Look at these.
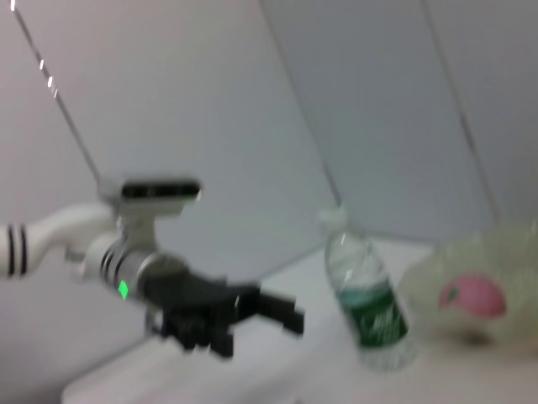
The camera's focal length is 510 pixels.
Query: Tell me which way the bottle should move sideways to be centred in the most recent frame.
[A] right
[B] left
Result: B
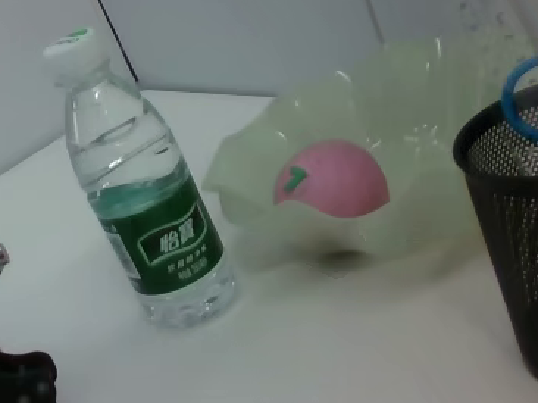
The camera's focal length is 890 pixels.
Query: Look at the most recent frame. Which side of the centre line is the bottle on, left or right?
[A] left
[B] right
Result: A
